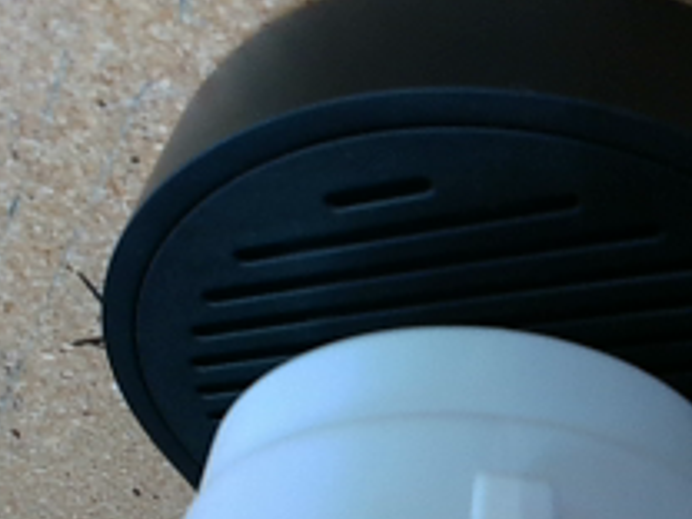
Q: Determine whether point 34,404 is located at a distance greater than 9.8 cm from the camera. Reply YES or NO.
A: YES
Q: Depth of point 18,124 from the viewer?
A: 17.2 cm or so.
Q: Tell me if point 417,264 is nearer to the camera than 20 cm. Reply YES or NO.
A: YES
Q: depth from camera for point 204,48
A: The camera is 15.4 cm from point 204,48.
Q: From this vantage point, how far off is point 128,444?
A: 23.6 cm from the camera.
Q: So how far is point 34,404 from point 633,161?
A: They're about 16.1 cm apart.
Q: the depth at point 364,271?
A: I'd say 13.5 cm.
